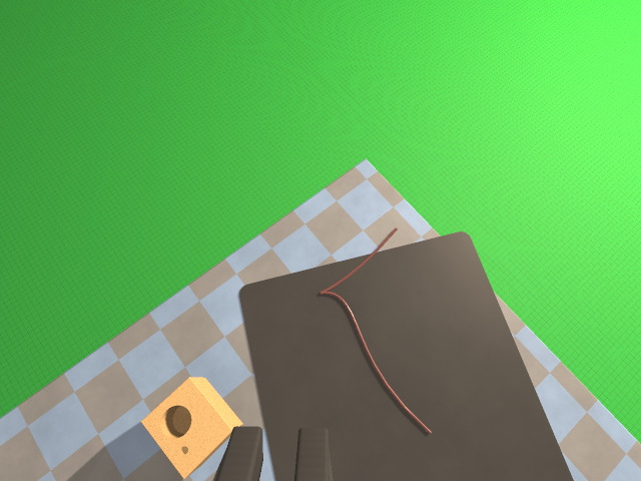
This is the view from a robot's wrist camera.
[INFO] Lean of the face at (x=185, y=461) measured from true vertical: 90 deg
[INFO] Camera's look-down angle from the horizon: 70 deg
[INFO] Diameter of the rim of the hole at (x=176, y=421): 3.1 cm
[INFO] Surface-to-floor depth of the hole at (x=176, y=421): 3.6 cm
